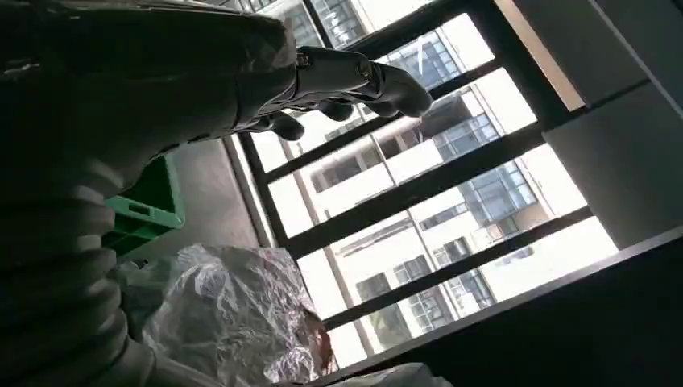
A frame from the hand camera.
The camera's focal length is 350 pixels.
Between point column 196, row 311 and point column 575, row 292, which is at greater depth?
Point column 196, row 311
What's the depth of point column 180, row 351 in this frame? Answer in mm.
361 mm
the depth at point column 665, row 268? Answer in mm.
199 mm
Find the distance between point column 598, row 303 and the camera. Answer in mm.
203 mm
